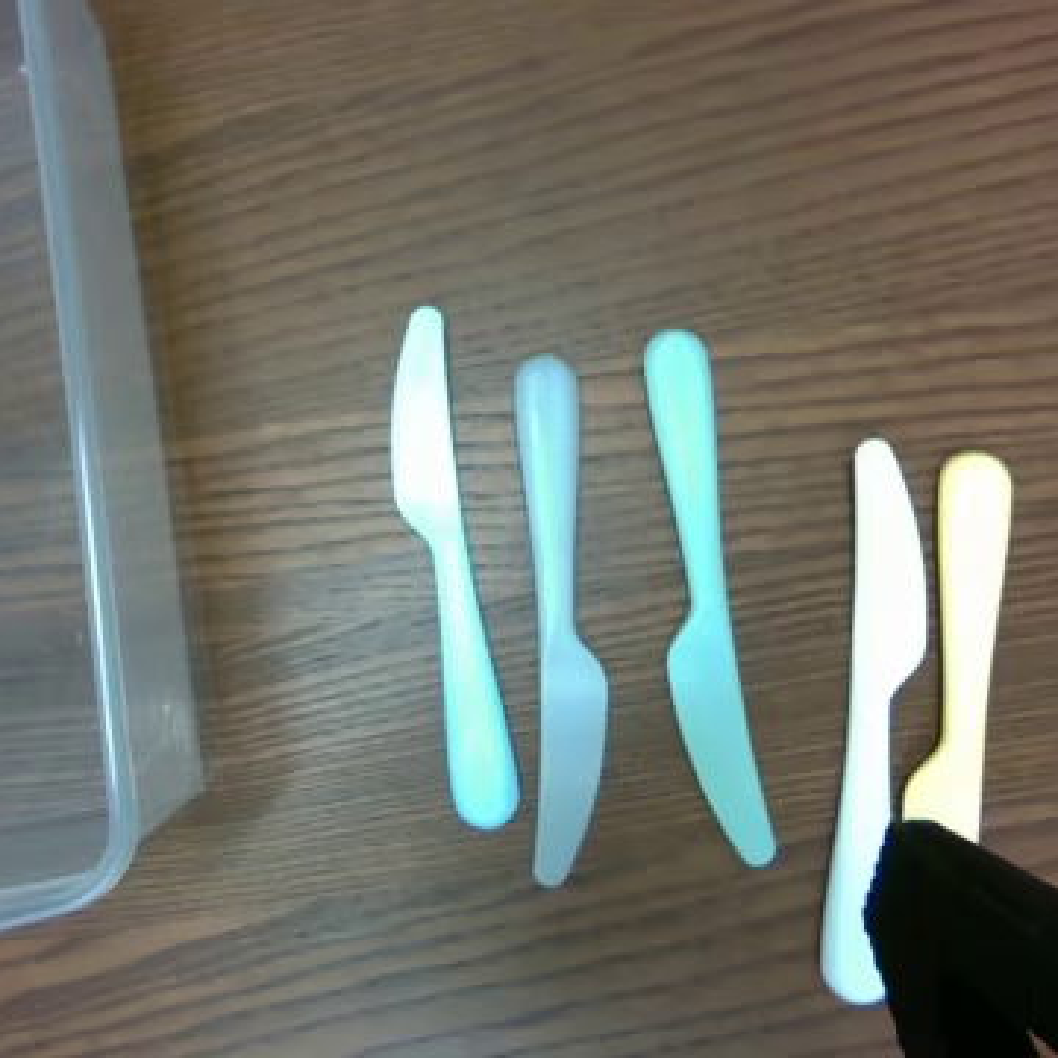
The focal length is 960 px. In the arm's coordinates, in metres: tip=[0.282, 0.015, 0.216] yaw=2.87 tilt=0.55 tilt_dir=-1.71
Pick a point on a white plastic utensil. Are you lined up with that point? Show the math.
White plastic utensil: pixel (480, 750)
Where the gripper would land: (458, 707)
Offset right in the image ≈ 0.007 m
Offset up in the image ≈ -0.014 m
Image right, in the arm's axes = (cos(yaw), sin(yaw)) = (cos(2.87), sin(2.87)) = (-0.963, 0.268)
Image up, in the arm's axes = (-sin(yaw), cos(yaw)) = (-0.268, -0.963)
Move = offset right × image right + offset up × image up = 0.007 × (-0.963, 0.268) + (-0.014) × (-0.268, -0.963) = (-0.003, 0.015) m
New position = tip + move = (0.282, 0.015) + (-0.003, 0.015) = (0.279, 0.030) m
Length of the move = √((-0.003)² + 0.015²) = 0.015 m
Lined up (within 0.02 m)? 0.015 < 0.02, so yes
